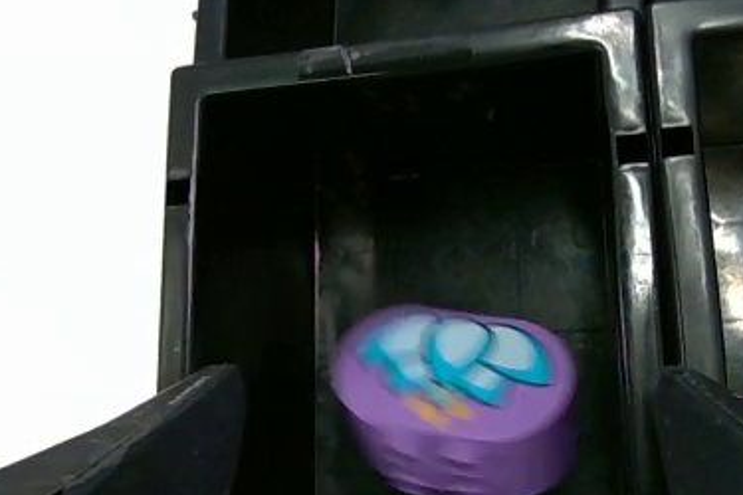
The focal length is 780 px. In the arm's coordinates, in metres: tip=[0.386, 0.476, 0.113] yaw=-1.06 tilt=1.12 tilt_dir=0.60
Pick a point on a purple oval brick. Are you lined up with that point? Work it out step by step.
Purple oval brick: pixel (458, 400)
Where the gripper would land if lowered straight down: (485, 407)
Error right in the picture ≈ -0.006 m
Error up in the picture ≈ 0.001 m
Picture right, in the arm's axes = (cos(yaw), sin(yaw)) = (cos(-1.06), sin(-1.06)) = (0.489, -0.872)
Picture up, in the arm's axes = (-sin(yaw), cos(yaw)) = (0.872, 0.489)
Move = error right · picture right + error up · picture up = -0.006 · (0.489, -0.872) + 0.001 · (0.872, 0.489) = (-0.002, 0.006) m
Goal = tip + move = (0.386, 0.476) + (-0.002, 0.006) = (0.384, 0.482) m
Distance to move = √((-0.002)² + 0.006²) = 0.006 m
Lined up (within 0.02 m)? 0.006 < 0.02, so yes
